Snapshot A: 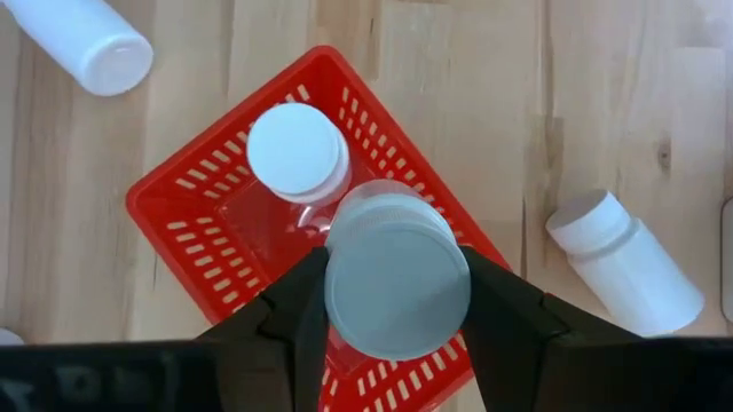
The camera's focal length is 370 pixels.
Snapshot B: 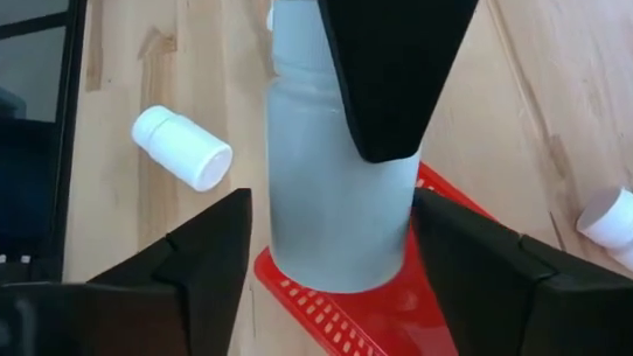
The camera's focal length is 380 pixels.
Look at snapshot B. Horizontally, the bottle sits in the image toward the right.
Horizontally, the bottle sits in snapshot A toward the right.
